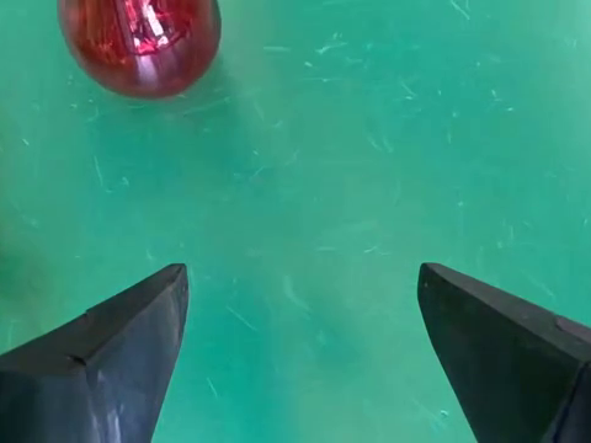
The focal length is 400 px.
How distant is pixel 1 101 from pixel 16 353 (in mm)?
181

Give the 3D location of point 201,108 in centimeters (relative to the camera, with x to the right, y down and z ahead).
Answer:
(-4.8, -5.7, 19.8)

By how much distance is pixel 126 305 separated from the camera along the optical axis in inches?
2.94

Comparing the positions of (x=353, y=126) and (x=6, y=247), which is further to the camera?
(x=353, y=126)

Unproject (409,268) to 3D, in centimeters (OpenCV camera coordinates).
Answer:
(5.5, 2.3, 19.8)

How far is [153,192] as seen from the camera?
186 millimetres

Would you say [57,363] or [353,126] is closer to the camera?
[57,363]

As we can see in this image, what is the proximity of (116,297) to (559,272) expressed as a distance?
21.4 centimetres

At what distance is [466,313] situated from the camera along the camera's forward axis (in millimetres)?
88

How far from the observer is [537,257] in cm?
21.0

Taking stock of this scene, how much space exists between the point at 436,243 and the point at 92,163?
0.173 meters

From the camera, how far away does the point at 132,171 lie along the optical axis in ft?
0.610

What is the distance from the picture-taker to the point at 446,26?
0.230 m

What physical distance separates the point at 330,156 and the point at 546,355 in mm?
147

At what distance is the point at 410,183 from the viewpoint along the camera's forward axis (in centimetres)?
20.7

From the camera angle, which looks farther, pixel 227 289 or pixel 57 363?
pixel 227 289

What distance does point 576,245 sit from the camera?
0.703ft

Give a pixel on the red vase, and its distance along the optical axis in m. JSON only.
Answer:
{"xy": [142, 43], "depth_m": 0.139}
